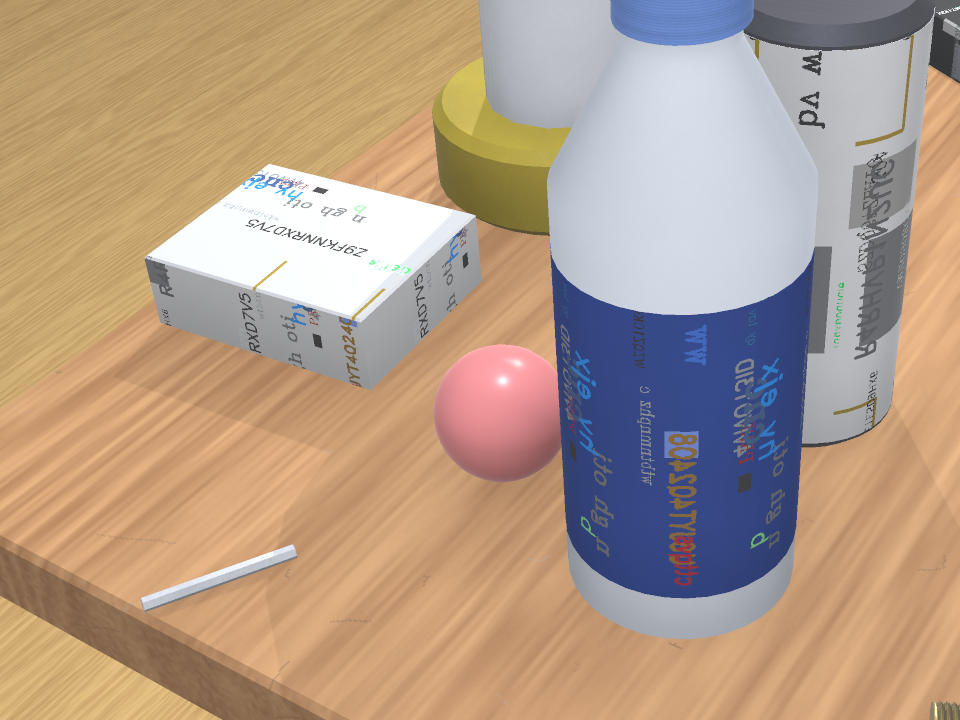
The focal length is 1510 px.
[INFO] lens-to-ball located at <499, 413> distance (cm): 41.8
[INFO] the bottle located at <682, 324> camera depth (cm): 33.0
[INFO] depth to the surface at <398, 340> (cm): 49.0
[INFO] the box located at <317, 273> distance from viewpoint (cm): 49.0
